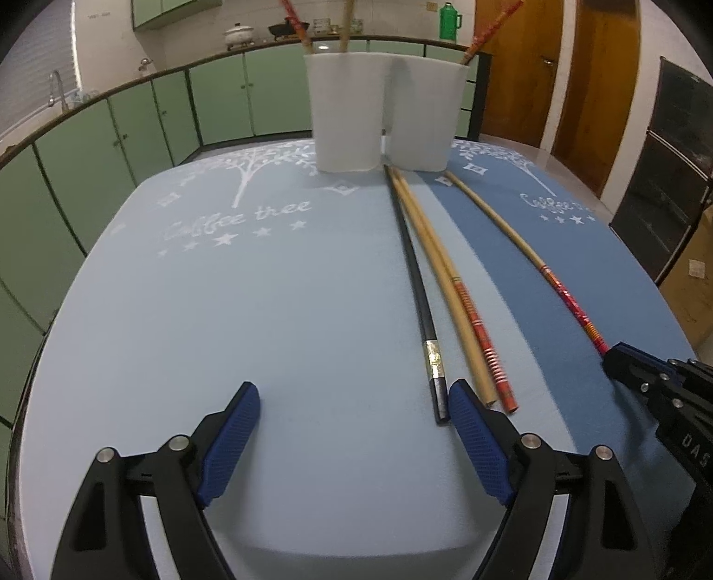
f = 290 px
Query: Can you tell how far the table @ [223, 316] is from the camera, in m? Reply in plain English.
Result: From the lens, the table @ [223, 316] is about 0.148 m away.
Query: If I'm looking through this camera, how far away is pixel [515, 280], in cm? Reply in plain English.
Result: The camera sees pixel [515, 280] at a depth of 17.0 cm.
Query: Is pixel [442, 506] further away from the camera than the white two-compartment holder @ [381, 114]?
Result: no
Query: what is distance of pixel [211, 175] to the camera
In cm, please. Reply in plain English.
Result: The distance between the lens and pixel [211, 175] is 27.8 cm.
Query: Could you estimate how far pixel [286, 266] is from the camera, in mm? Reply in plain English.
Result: From where the picture was taken, pixel [286, 266] is about 174 mm away.
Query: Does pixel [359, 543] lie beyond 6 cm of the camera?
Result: yes
